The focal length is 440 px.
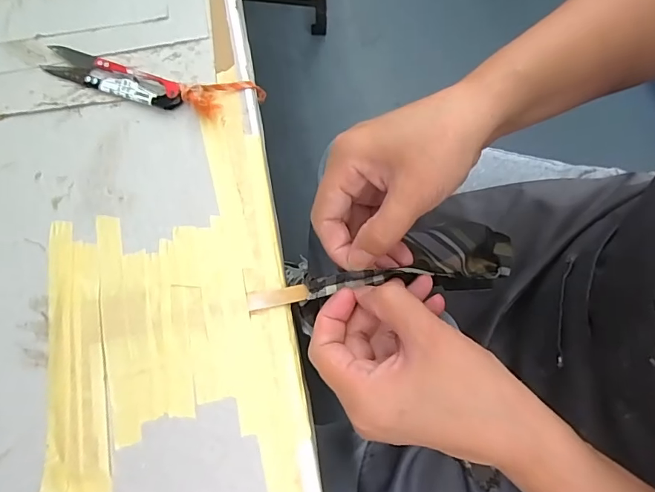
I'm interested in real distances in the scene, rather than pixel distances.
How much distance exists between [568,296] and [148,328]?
31.9cm

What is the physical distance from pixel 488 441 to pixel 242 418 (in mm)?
125

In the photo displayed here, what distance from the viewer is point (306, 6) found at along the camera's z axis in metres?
1.140

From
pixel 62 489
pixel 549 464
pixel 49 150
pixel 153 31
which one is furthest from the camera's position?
pixel 153 31

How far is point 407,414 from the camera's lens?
0.671ft

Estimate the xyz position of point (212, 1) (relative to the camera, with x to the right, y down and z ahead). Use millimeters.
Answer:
(-85, -182, 330)

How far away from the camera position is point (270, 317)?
25.6 cm

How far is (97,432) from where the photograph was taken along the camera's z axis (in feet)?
0.771

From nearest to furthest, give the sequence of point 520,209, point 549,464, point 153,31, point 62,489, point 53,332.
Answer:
point 549,464
point 62,489
point 53,332
point 153,31
point 520,209

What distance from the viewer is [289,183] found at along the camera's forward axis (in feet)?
3.288

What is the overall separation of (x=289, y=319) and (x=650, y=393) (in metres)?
0.191

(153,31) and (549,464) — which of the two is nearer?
(549,464)

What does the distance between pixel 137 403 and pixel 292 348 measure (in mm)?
88

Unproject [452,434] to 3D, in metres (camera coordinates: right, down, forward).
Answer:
(0.057, 0.086, 0.203)

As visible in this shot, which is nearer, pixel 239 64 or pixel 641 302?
pixel 641 302

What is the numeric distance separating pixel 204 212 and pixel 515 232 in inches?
12.58

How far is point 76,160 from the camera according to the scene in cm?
28.7

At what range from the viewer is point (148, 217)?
27.4 centimetres

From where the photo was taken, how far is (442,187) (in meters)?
0.232

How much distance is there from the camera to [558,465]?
0.194 meters

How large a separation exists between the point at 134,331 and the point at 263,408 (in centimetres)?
8.4

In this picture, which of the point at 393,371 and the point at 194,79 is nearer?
the point at 393,371

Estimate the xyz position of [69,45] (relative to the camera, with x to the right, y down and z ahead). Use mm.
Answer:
(-181, -141, 312)
